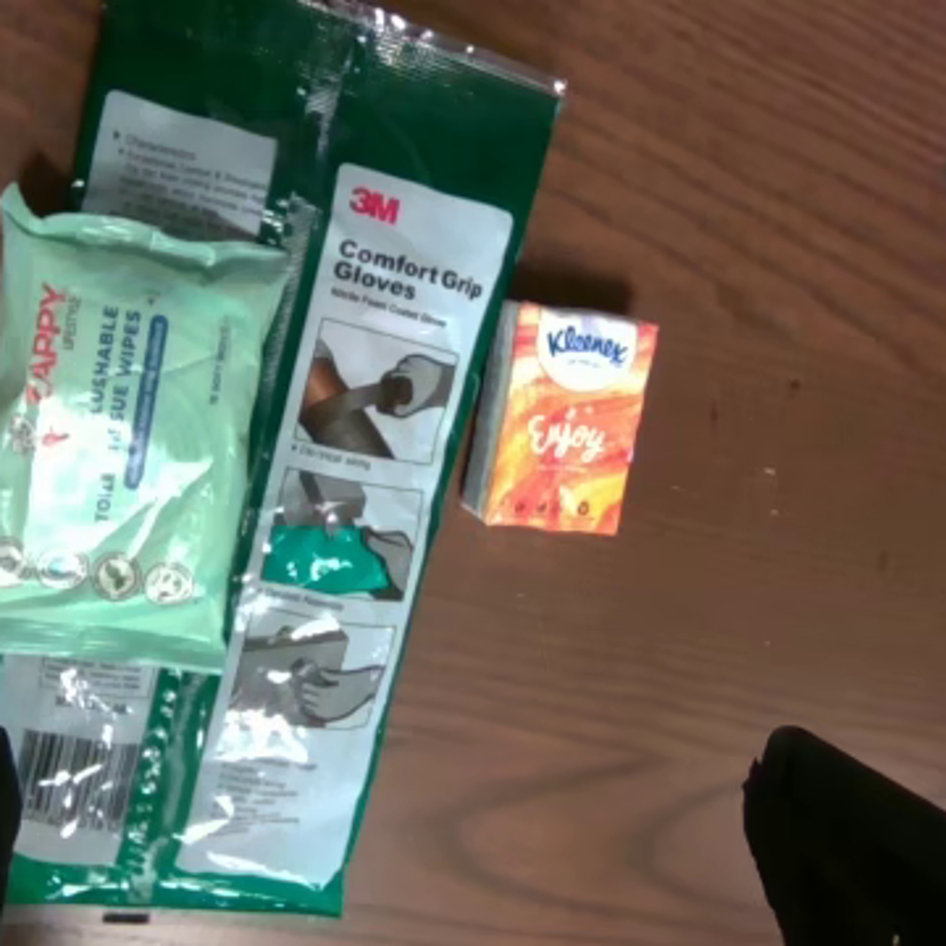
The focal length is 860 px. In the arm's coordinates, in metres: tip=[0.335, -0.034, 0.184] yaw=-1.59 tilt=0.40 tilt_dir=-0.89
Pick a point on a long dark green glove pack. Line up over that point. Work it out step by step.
Long dark green glove pack: pixel (303, 130)
Spot straight below the gripper: (206, 484)
Error right in the picture ~ 0.033 m
Error up in the picture ~ 0.101 m
Picture right, in the arm's axes = (cos(yaw), sin(yaw)) = (cos(-1.59), sin(-1.59)) = (-0.019, -1.000)
Picture up, in the arm's axes = (-sin(yaw), cos(yaw)) = (1.000, -0.019)
Move = error right * picture right + error up * picture up = 0.033 * (-0.019, -1.000) + 0.101 * (1.000, -0.019) = (0.100, -0.035) m
New position = tip + move = (0.335, -0.034) + (0.100, -0.035) = (0.435, -0.069) m
Length of the move = sqrt(0.100**2 + (-0.035)**2) = 0.106 m
Lined up already (within 0.02 m)? 0.106 >= 0.02, so no
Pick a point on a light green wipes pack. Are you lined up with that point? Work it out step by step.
Light green wipes pack: pixel (135, 314)
Spot straight below the gripper: (206, 484)
Error right in the picture ~ -0.018 m
Error up in the picture ~ 0.049 m
Picture right, in the arm's axes = (cos(yaw), sin(yaw)) = (cos(-1.59), sin(-1.59)) = (-0.019, -1.000)
Picture up, in the arm's axes = (-sin(yaw), cos(yaw)) = (1.000, -0.019)
Move = error right * picture right + error up * picture up = -0.018 * (-0.019, -1.000) + 0.049 * (1.000, -0.019) = (0.049, 0.017) m
New position = tip + move = (0.335, -0.034) + (0.049, 0.017) = (0.384, -0.017) m
Length of the move = sqrt(0.049**2 + 0.017**2) = 0.052 m
Lined up (within 0.02 m)? 0.052 >= 0.02, so no
